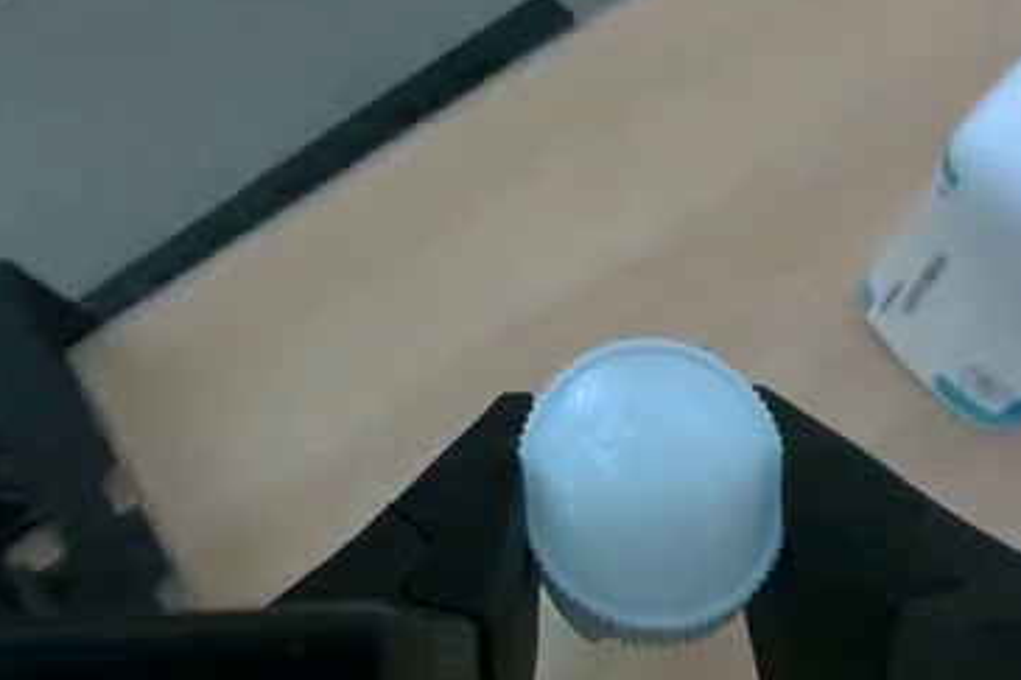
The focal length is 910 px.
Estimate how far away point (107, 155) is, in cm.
134.5
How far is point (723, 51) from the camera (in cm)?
19.4
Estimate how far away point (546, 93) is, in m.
0.194
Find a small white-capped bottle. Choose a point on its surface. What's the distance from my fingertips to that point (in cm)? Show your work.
Where the fingertips would meet: pixel (621, 437), depth ≈ 11.0 cm
Small white-capped bottle: pixel (653, 485), depth ≈ 8.4 cm
Forward = object depth - fingertip depth = 8.4 - 11.0 = -2.6 cm
Right of the fingertips ≈ 0.1 cm
Down from the fingertips ≈ 0.0 cm
Total distance = √(forward² + right² + down²) = √((-2.6)² + 0.1² + 0.0²) = 2.6 cm
